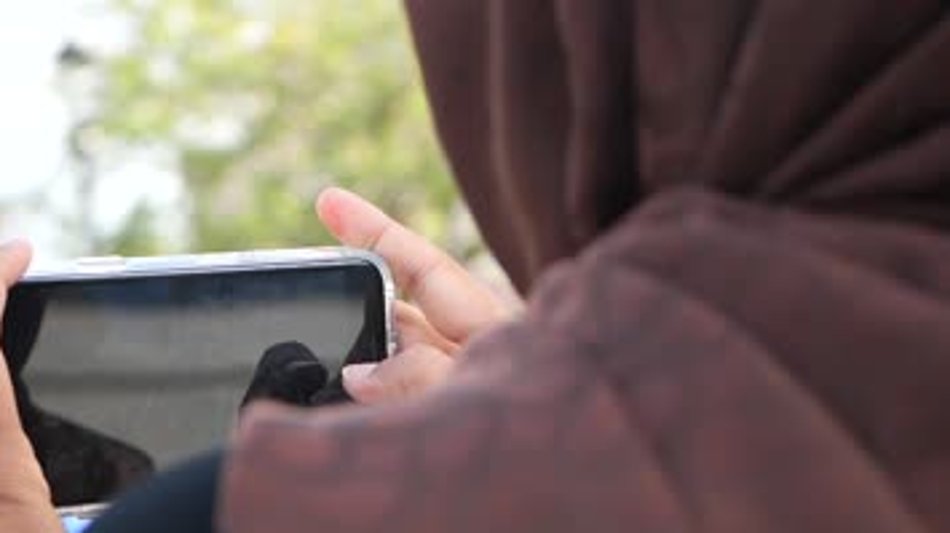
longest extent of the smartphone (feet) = 0.5
